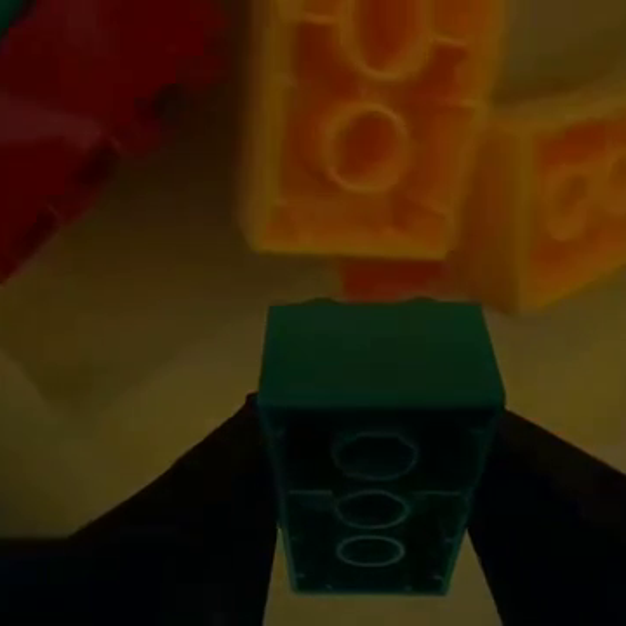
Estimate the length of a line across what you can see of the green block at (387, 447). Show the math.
True size ≈ 3.0 cm
Endpoints: (270, 447), (489, 447)
Size in the image = 489 - 270 = 219 px
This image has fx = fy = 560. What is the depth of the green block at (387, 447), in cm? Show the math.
Depth = focal length × true size / size in the image = 560 × 3.0 / 219 = 7.7 cm
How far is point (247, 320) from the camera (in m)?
0.134
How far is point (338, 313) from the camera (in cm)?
8.3
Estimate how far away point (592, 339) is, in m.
0.162
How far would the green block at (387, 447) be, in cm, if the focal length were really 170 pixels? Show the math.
Depth = focal length × true size / size in the image = 170 × 3.0 / 219 = 2.3 cm
